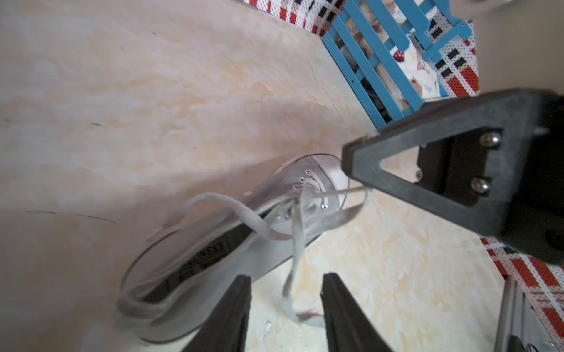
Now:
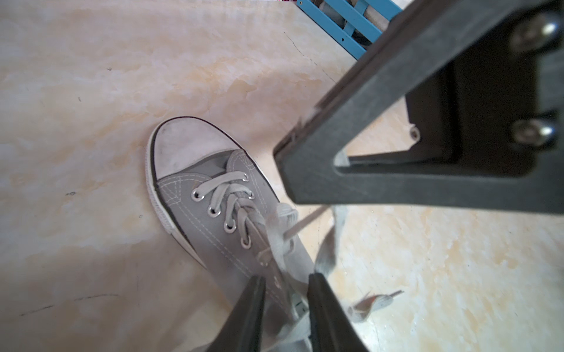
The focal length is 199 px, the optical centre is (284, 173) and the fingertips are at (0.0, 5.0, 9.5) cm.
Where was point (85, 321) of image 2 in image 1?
[81, 235]
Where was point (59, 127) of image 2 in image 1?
[98, 65]
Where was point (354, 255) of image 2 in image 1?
[322, 257]
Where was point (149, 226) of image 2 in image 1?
[157, 175]
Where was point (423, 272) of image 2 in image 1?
[374, 291]
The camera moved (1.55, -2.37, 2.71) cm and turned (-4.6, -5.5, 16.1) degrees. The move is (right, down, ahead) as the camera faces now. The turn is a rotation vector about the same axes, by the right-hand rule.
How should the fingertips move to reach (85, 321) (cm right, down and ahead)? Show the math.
Match in image 1: (81, 235)
Lens distortion: small, but non-square pixels can throw off triangulation
Estimated depth ~ 12.5 cm
Right of the camera ~ -12.7 cm
Down from the camera ~ 8.8 cm
From the fingertips = (right, down, depth) - fingertips = (-12.7, 8.8, 12.5) - (0.0, 5.0, 9.5) = (-12.7, 3.8, 3.0) cm
Would the fingertips close on that exact spot? no
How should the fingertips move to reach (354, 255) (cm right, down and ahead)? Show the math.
Match in image 1: (322, 257)
Lens distortion: small
Corrected for the turn = (322, 257) rotated by (4.6, 5.5, -16.1) degrees = (360, 225)
Disparity in y = 225 - 255 = -30 px
Pixels from centre = 225 - 173 = 52 px
Depth = (focal length * move down - pixels from centre * move ahead) / disparity = (199 * (-2.37) - 52 * 2.71) / (-30) = (-471.63 - 140.92) / (-30) = -612.55 / (-30) = 20.4 cm
Right of the camera ~ 7.2 cm
Down from the camera ~ 7.8 cm
From the fingertips = (right, down, depth) - fingertips = (7.2, 7.8, 20.4) - (0.0, 5.0, 9.5) = (7.2, 2.8, 10.9) cm
Would the fingertips close on that exact spot? no
